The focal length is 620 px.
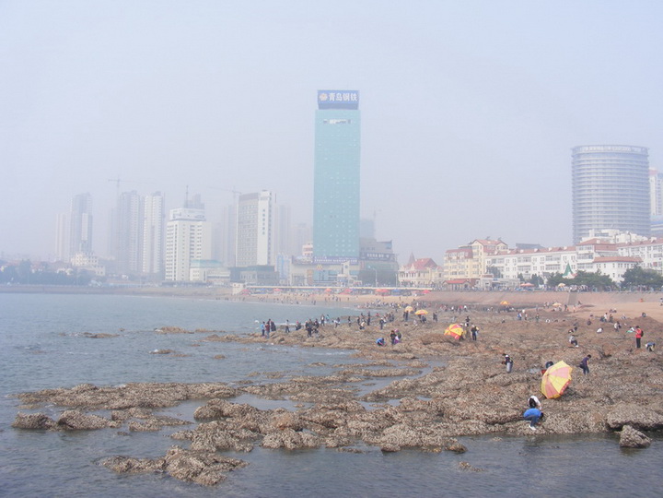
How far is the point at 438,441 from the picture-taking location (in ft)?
59.4

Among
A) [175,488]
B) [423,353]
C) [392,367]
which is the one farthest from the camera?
[423,353]

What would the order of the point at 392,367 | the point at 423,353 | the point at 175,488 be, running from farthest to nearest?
the point at 423,353
the point at 392,367
the point at 175,488

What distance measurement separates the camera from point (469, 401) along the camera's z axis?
2195cm

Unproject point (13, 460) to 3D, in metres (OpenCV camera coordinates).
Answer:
(-8.66, 5.76, 17.02)

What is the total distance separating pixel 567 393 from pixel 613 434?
430 centimetres

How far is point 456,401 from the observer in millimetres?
22141

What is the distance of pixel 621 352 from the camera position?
36719 mm

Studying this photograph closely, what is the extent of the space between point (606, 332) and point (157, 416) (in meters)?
43.1

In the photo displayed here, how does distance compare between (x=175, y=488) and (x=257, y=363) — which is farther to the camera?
(x=257, y=363)

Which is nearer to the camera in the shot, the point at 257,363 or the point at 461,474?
the point at 461,474

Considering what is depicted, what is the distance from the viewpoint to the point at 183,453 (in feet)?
54.7

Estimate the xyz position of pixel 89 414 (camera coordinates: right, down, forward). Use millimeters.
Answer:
(-8421, 5758, 21766)

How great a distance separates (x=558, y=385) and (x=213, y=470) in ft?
44.3

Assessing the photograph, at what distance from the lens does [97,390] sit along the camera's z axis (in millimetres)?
26062

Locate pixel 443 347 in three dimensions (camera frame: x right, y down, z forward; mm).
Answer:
(7829, 6863, 43719)

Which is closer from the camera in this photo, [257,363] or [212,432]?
[212,432]

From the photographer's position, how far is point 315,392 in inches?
1033

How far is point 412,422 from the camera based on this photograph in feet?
64.6

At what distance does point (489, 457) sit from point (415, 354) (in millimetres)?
24633

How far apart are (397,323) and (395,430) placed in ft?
181

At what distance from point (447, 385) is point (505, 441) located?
25.4ft

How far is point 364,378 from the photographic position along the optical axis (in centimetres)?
3103
